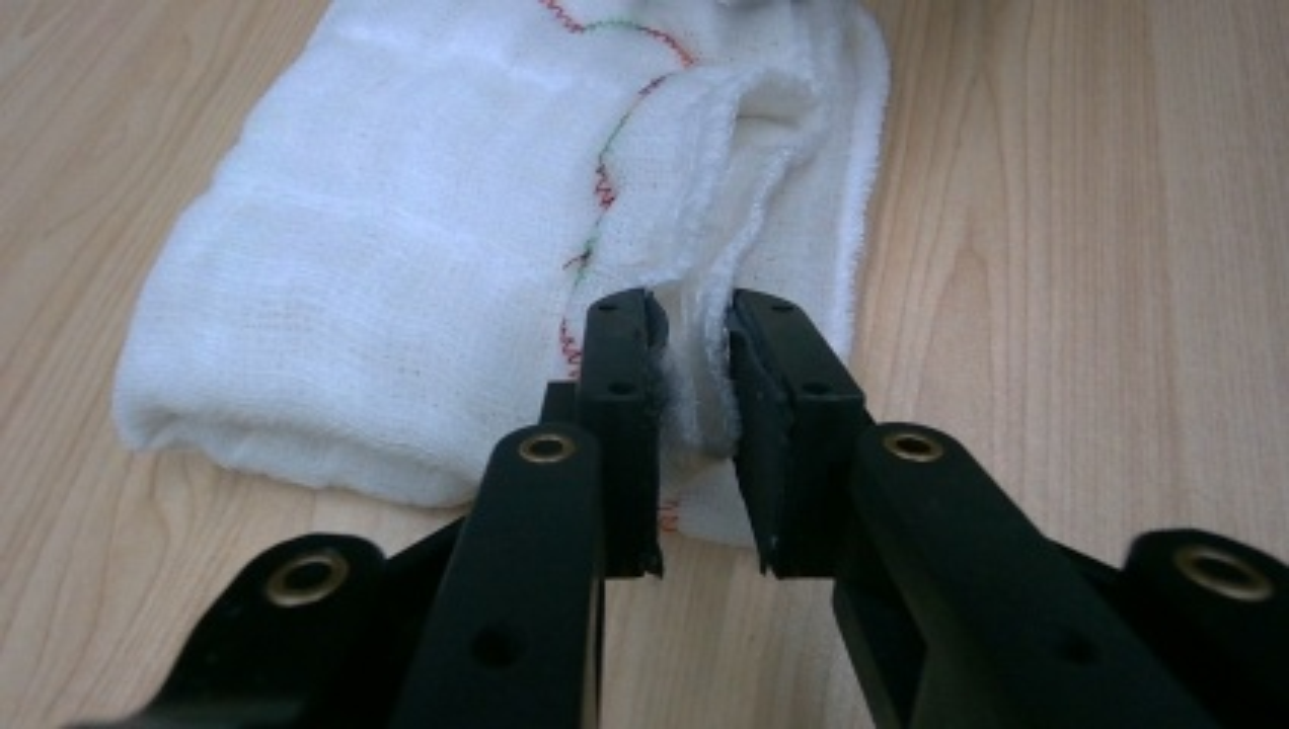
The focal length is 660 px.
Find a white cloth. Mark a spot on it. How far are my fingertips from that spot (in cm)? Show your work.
Where the fingertips would meet: at (704, 402), depth ≈ 11.2 cm
White cloth: at (509, 159), depth ≈ 12.3 cm
Ahead = object depth − fingertip depth = 12.3 − 11.2 = 1.1 cm
Right of the fingertips ≈ -3.5 cm
Down from the fingertips ≈ -4.5 cm
Total distance = √(ahead² + right² + down²) = √(1.1² + (-3.5)² + (-4.5)²) = 5.8 cm
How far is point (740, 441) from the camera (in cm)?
9.2
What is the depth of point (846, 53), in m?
0.157
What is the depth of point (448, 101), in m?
0.130
